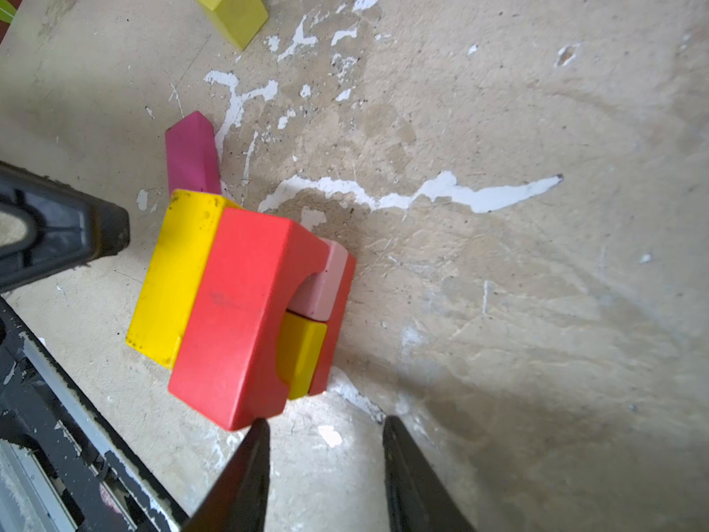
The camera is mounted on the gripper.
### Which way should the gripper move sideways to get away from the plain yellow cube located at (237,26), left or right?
Right.

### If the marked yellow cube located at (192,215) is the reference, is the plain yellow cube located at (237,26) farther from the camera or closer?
Farther.

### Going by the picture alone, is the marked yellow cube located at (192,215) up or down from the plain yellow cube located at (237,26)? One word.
Down.

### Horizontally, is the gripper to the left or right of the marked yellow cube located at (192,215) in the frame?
Right.

